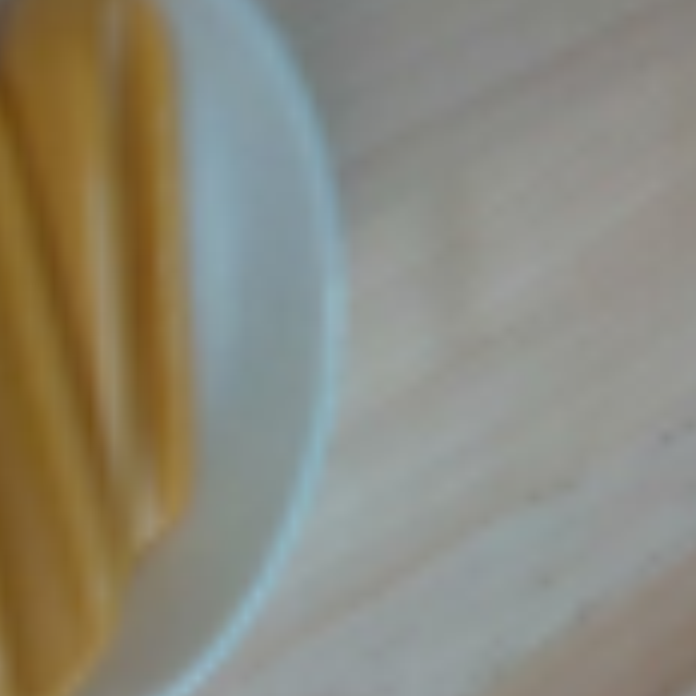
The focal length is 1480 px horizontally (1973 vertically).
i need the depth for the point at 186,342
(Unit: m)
Around 0.325 m
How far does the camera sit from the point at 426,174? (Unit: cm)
Around 36.5 cm
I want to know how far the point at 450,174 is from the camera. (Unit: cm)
Around 36.8 cm
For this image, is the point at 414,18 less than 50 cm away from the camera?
Yes
